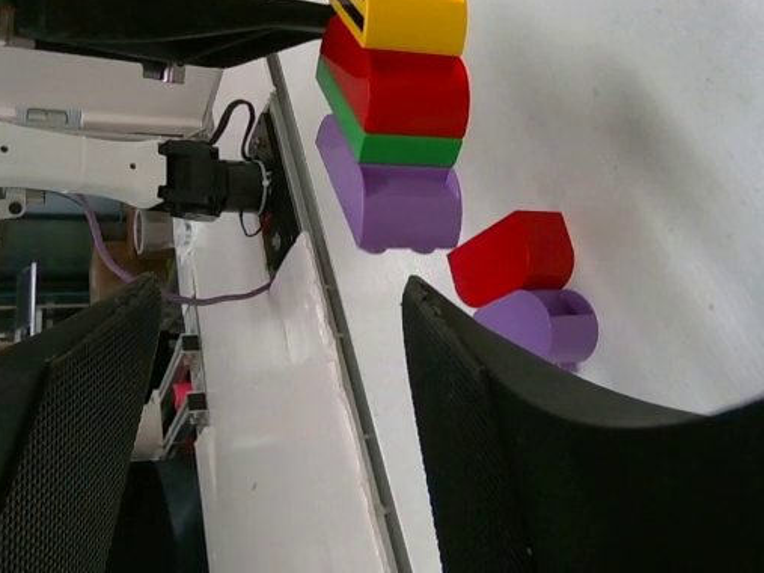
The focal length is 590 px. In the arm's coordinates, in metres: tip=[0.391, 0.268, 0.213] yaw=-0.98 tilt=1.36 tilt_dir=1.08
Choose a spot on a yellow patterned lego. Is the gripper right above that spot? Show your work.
Yellow patterned lego: at (398, 0)
Going straight down, the gripper lands at: (748, 297)
Offset right in the image ≈ 0.008 m (measured parallel to the ground, though from here the point appears left of the landing spot)
Offset up in the image ≈ 0.082 m
Image right, in the arm's axes = (cos(yaw), sin(yaw)) = (cos(-0.98), sin(-0.98)) = (0.557, -0.830)
Image up, in the arm's axes = (-sin(yaw), cos(yaw)) = (0.830, 0.557)
Move = offset right · image right + offset up · image up = 0.008 · (0.557, -0.830) + 0.082 · (0.830, 0.557) = (0.073, 0.039) m
Goal = tip + move = (0.391, 0.268) + (0.073, 0.039) = (0.464, 0.307) m
Distance to move = √(0.073² + 0.039²) = 0.083 m
Lined up (within 0.02 m)? 0.083 ≥ 0.02, so no
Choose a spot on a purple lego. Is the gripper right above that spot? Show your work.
Purple lego: at (398, 207)
Going straight down, the gripper lands at: (748, 297)
Offset right in the image ≈ -0.002 m
Offset up in the image ≈ 0.023 m
Image right, in the arm's axes = (cos(yaw), sin(yaw)) = (cos(-0.98), sin(-0.98)) = (0.557, -0.830)
Image up, in the arm's axes = (-sin(yaw), cos(yaw)) = (0.830, 0.557)
Move = offset right · image right + offset up · image up = -0.002 · (0.557, -0.830) + 0.023 · (0.830, 0.557) = (0.018, 0.014) m
Goal = tip + move = (0.391, 0.268) + (0.018, 0.014) = (0.409, 0.282) m
Distance to move = √(0.018² + 0.014²) = 0.023 m
Lined up (within 0.02 m)? 0.023 ≥ 0.02, so no
